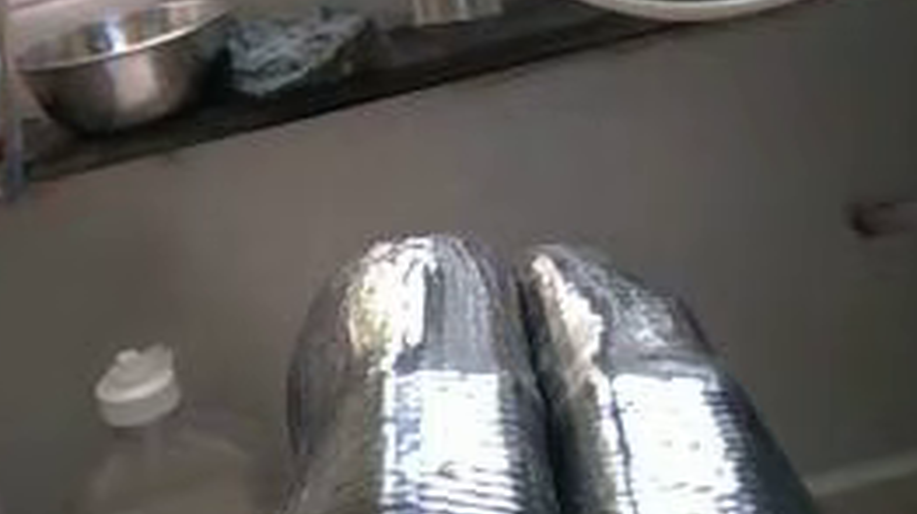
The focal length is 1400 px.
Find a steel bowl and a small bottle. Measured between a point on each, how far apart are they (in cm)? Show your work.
Steel bowl: at (124, 71), depth ≈ 52.2 cm
Small bottle: at (176, 491), depth ≈ 49.7 cm
Gap in the image plane ≈ 15.5 cm
Depth gap = 52.2 - 49.7 = 2.5 cm
Total distance = √(gap in the image plane² + depth gap²) = √(15.5² + 2.5²) = 15.7 cm
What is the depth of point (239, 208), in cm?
54.9
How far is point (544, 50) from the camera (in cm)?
53.2
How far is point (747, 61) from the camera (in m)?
0.553
